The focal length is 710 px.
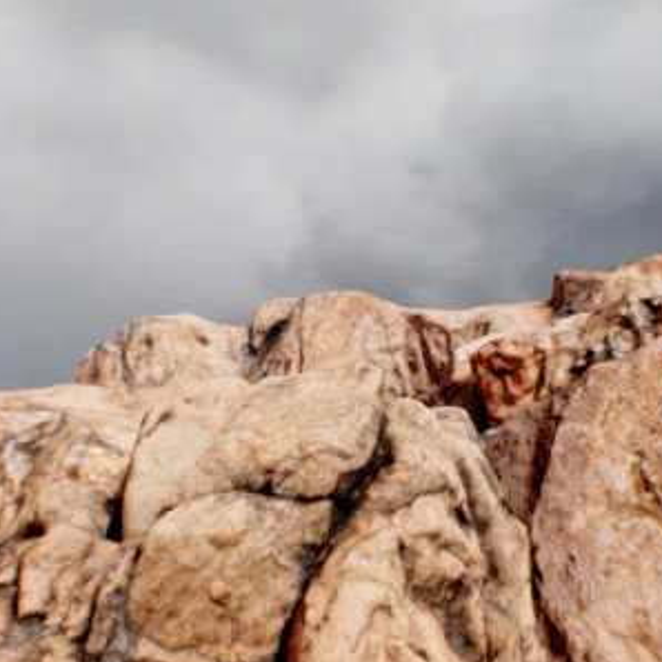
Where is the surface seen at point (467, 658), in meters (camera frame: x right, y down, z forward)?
(1.48, 3.51, 7.34)

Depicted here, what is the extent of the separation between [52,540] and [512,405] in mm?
62083

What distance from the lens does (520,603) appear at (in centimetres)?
889

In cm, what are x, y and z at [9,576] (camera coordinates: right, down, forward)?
(-493, 389, 1163)

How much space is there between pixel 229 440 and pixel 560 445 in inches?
184

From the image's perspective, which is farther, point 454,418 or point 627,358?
point 454,418

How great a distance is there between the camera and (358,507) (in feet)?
28.2

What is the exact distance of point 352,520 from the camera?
8.51 meters

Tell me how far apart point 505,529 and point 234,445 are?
3.84 metres

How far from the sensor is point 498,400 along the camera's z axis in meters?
70.0

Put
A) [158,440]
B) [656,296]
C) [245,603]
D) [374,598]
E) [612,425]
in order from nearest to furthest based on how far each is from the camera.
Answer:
[374,598]
[245,603]
[612,425]
[158,440]
[656,296]

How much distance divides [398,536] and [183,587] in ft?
9.22

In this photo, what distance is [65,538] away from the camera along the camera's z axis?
34.4 ft

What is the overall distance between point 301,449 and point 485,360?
214ft

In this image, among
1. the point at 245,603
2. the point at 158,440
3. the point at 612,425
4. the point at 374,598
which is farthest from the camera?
the point at 158,440

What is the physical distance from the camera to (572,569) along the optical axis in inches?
347

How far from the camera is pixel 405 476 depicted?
8512mm

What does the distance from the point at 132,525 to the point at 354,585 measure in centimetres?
519

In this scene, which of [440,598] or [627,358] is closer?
[440,598]

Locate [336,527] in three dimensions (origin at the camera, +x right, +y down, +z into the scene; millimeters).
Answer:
(113, 2435, 8658)

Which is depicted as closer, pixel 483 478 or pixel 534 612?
pixel 534 612

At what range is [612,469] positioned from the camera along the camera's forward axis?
9407 millimetres

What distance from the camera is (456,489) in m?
8.33
